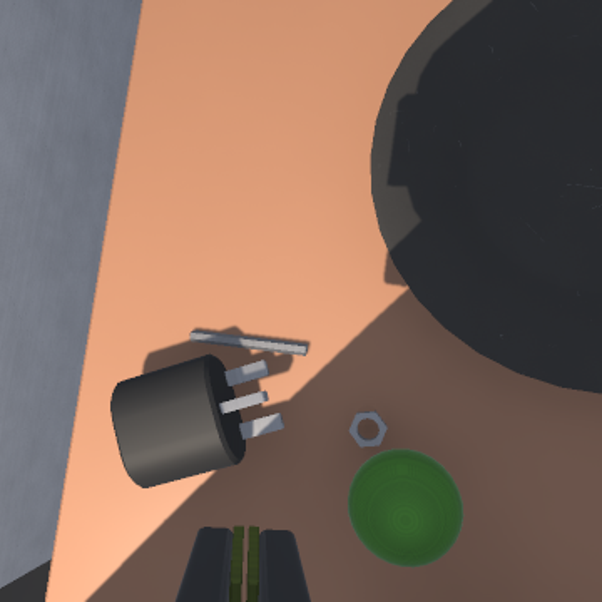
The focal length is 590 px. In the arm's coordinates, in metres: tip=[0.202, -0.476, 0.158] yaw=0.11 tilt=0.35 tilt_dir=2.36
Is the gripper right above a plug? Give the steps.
Plug: at (186, 420)
Where the gripper would land: (320, 455)
Offset right in the image ~ -0.047 m
Offset up in the image ~ 0.014 m
Image right, in the arm's axes = (cos(yaw), sin(yaw)) = (cos(0.11), sin(0.11)) = (0.994, 0.110)
Image up, in the arm's axes = (-sin(yaw), cos(yaw)) = (-0.110, 0.994)
Move = offset right * image right + offset up * image up = -0.047 * (0.994, 0.110) + 0.014 * (-0.110, 0.994) = (-0.048, 0.009) m
Target = tip + move = (0.202, -0.476) + (-0.048, 0.009) = (0.154, -0.467) m
Distance to move = sqrt((-0.048)**2 + 0.009**2) = 0.049 m
Lined up (within 0.02 m)? 0.049 >= 0.02, so no
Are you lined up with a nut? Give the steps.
Nut: at (368, 440)
Where the gripper would land: (320, 455)
Offset right in the image ~ 0.019 m
Offset up in the image ~ 0.008 m
Image right, in the arm's axes = (cos(yaw), sin(yaw)) = (cos(0.11), sin(0.11)) = (0.994, 0.110)
Image up, in the arm's axes = (-sin(yaw), cos(yaw)) = (-0.110, 0.994)
Move = offset right * image right + offset up * image up = 0.019 * (0.994, 0.110) + 0.008 * (-0.110, 0.994) = (0.018, 0.010) m
Target = tip + move = (0.202, -0.476) + (0.018, 0.010) = (0.220, -0.466) m
Distance to move = sqrt(0.018**2 + 0.010**2) = 0.021 m
Lined up (within 0.02 m)? 0.021 >= 0.02, so no
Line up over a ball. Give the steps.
Ball: at (405, 507)
Where the gripper would land: (320, 455)
Offset right in the image ~ 0.032 m
Offset up in the image ~ -0.009 m
Image right, in the arm's axes = (cos(yaw), sin(yaw)) = (cos(0.11), sin(0.11)) = (0.994, 0.110)
Image up, in the arm's axes = (-sin(yaw), cos(yaw)) = (-0.110, 0.994)
Move = offset right * image right + offset up * image up = 0.032 * (0.994, 0.110) + (-0.009) * (-0.110, 0.994) = (0.033, -0.005) m
Target = tip + move = (0.202, -0.476) + (0.033, -0.005) = (0.235, -0.481) m
Distance to move = sqrt(0.033**2 + (-0.005)**2) = 0.033 m
Lined up to begin with (within 0.02 m)? 0.033 >= 0.02, so no
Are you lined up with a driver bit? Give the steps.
Driver bit: at (249, 343)
Where the gripper would land: (320, 455)
Offset right in the image ~ -0.030 m
Offset up in the image ~ 0.044 m
Image right, in the arm's axes = (cos(yaw), sin(yaw)) = (cos(0.11), sin(0.11)) = (0.994, 0.110)
Image up, in the arm's axes = (-sin(yaw), cos(yaw)) = (-0.110, 0.994)
Move = offset right * image right + offset up * image up = -0.030 * (0.994, 0.110) + 0.044 * (-0.110, 0.994) = (-0.035, 0.040) m
Target = tip + move = (0.202, -0.476) + (-0.035, 0.040) = (0.167, -0.436) m
Distance to move = sqrt((-0.035)**2 + 0.040**2) = 0.053 m
Lined up (within 0.02 m)? 0.053 >= 0.02, so no
